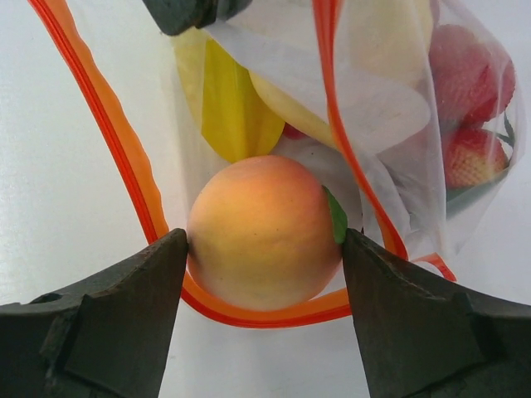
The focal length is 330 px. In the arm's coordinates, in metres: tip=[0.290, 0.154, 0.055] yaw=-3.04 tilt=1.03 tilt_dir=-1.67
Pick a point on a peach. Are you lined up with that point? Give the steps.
Peach: at (264, 228)
Where the gripper would land if it went straight down: (264, 235)
Gap right in the picture ≈ -0.007 m
Gap up in the picture ≈ 0.003 m
Picture right, in the arm's axes = (cos(yaw), sin(yaw)) = (cos(-3.04), sin(-3.04)) = (-0.995, -0.101)
Picture up, in the arm's axes = (-sin(yaw), cos(yaw)) = (0.101, -0.995)
Move = gap right × picture right + gap up × picture up = -0.007 × (-0.995, -0.101) + 0.003 × (0.101, -0.995) = (0.007, -0.002) m
New position = tip + move = (0.290, 0.154) + (0.007, -0.002) = (0.297, 0.152) m
Distance to move = √(0.007² + (-0.002)²) = 0.007 m
Lined up (within 0.02 m)? 0.007 < 0.02, so yes
